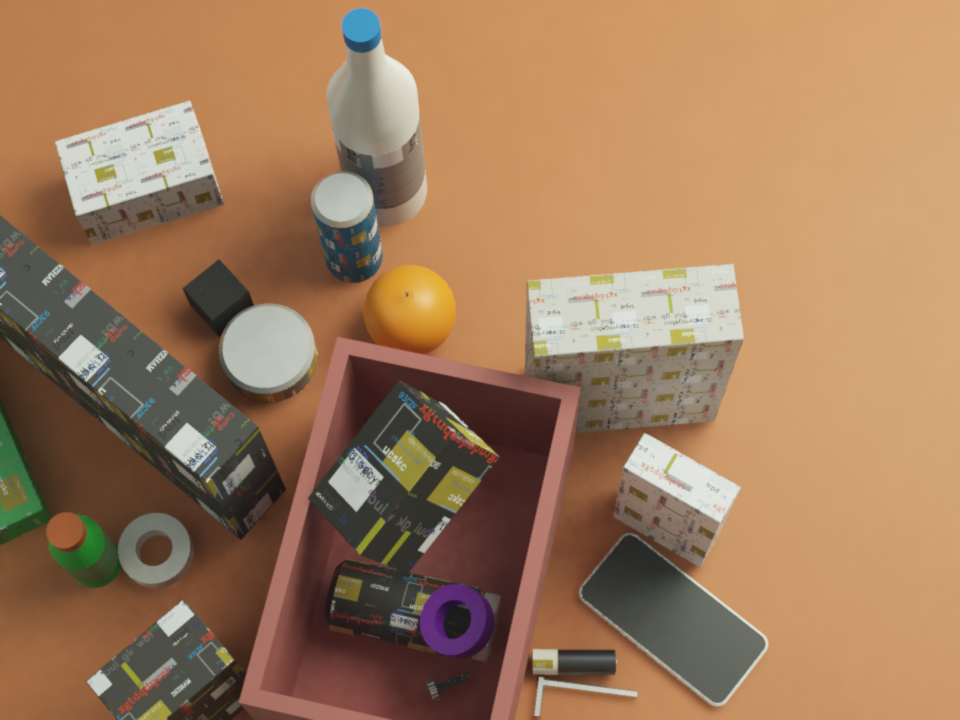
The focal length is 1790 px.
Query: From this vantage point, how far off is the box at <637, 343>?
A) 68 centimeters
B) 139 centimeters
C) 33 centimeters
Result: B
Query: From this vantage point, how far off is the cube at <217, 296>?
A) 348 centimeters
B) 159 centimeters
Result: B
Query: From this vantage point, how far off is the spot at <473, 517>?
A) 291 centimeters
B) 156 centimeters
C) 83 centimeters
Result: B
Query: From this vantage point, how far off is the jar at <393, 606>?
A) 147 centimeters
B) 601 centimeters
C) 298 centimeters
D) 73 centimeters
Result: A
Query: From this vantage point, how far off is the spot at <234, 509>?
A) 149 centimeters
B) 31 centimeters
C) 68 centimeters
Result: A
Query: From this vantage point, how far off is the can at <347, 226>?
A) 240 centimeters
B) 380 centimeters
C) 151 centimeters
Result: C
